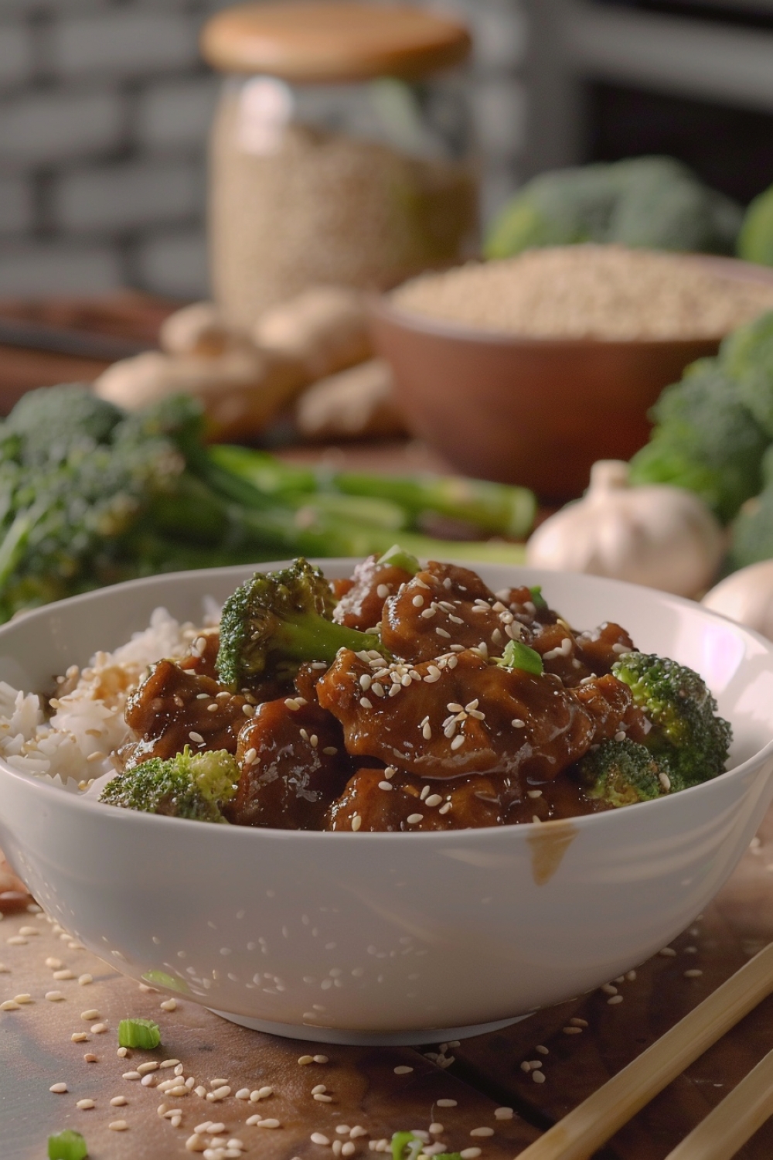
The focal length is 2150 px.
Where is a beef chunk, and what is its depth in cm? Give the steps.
Location: (457, 716)
Endpoints: (318, 695), (591, 735)
Apparent span = sqrt((591 - 318)^2 + (735 - 695)^2) = 276 px
True span: about 5.4 cm
Depth = focal length * true span / apparent span = 2150 * 5.4 / 276 = 42.1 cm
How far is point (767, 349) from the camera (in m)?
0.68
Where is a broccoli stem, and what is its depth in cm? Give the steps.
Location: (390, 489)
Endpoints: (210, 463), (532, 512)
Apparent span = sqrt((532 - 210)^2 + (512 - 463)^2) = 326 px
True span: about 11.3 cm
Depth = focal length * true span / apparent span = 2150 * 11.3 / 326 = 74.5 cm
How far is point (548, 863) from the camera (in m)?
0.39
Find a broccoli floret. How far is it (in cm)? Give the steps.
Location: (617, 210)
Endpoints: (494, 222), (740, 208)
Apparent span = sqrt((740 - 494)^2 + (222 - 208)^2) = 246 px
True span: about 10.8 cm
Depth = focal length * true span / apparent span = 2150 * 10.8 / 246 = 94.4 cm
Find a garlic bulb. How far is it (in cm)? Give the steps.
Location: (633, 533)
Endpoints: (540, 524), (723, 545)
Apparent span = sqrt((723 - 540)^2 + (545 - 524)^2) = 184 px
True span: about 5.5 cm
Depth = focal length * true span / apparent span = 2150 * 5.5 / 184 = 64.3 cm
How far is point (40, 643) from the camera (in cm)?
48.4
